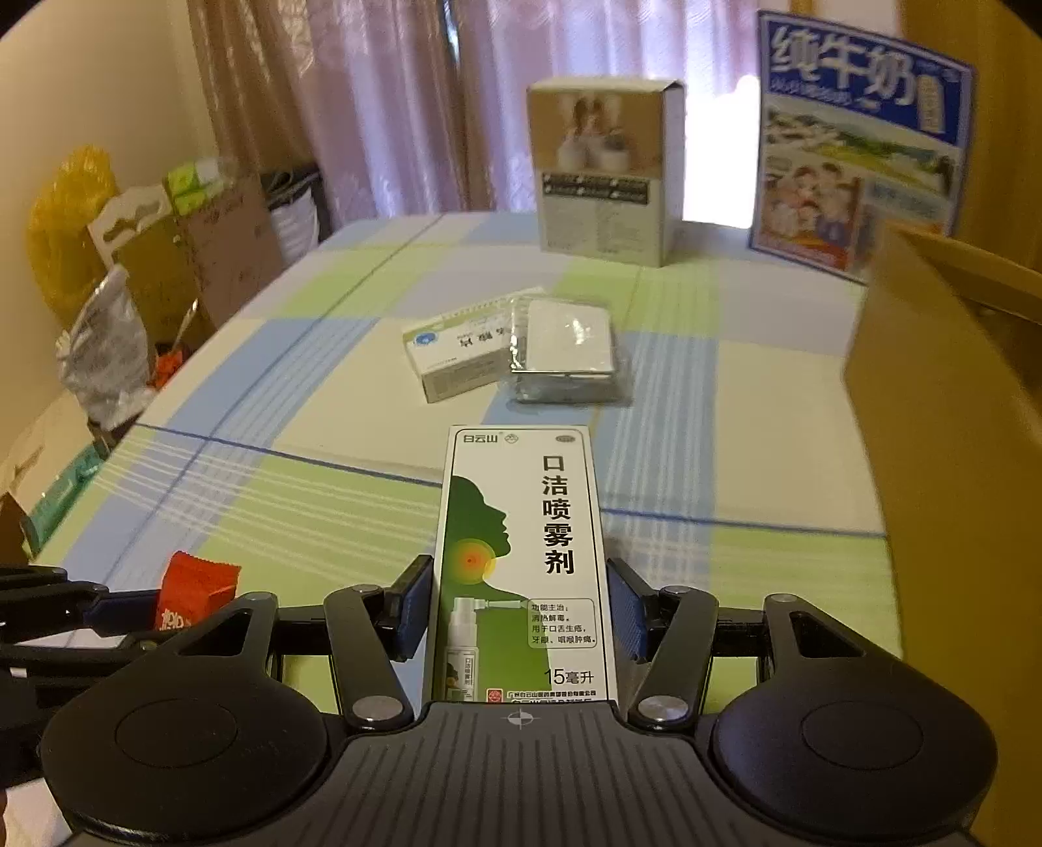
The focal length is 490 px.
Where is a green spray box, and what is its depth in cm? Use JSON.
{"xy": [519, 625], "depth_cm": 12.2}
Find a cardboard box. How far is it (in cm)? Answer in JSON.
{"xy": [605, 136], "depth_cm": 34.9}
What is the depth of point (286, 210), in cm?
110.5
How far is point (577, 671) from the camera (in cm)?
11.3
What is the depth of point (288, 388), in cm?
34.6
